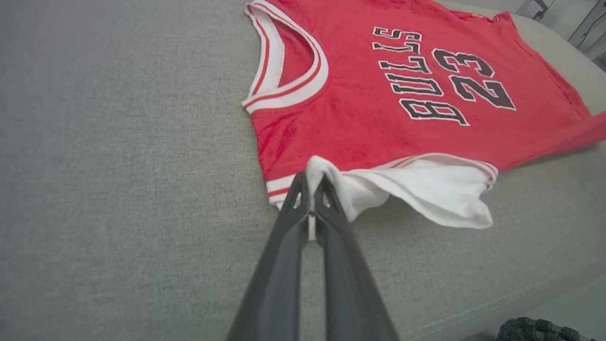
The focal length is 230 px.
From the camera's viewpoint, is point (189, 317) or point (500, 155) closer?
point (189, 317)

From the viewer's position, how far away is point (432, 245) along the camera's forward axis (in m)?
0.174

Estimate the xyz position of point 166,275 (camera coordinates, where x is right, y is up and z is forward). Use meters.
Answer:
(-0.083, -0.069, 0.137)

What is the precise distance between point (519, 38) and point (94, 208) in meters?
0.597

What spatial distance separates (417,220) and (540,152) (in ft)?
0.587

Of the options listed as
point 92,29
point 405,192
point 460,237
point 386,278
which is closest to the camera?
point 405,192

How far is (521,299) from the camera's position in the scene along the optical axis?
17.5 cm

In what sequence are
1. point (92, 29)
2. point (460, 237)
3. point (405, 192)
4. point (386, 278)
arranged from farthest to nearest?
point (92, 29), point (460, 237), point (386, 278), point (405, 192)

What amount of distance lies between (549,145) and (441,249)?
0.646 ft

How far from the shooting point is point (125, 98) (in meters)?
0.184

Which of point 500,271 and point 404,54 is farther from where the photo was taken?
point 404,54

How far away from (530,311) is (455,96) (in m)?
0.209

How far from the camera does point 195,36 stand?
23.2 cm

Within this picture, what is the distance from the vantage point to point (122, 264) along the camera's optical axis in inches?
5.32

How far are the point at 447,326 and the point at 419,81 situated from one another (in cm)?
22.8

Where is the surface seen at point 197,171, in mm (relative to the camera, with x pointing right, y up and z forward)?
(-76, -6, 166)

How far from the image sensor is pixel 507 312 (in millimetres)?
171

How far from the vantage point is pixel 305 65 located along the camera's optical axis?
23.0 cm

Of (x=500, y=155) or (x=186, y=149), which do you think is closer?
(x=186, y=149)

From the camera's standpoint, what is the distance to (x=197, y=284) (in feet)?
0.455

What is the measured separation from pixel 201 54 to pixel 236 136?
102mm

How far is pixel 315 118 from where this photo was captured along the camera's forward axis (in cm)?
19.9

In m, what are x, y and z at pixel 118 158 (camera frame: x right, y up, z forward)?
(-0.130, 0.003, 0.160)
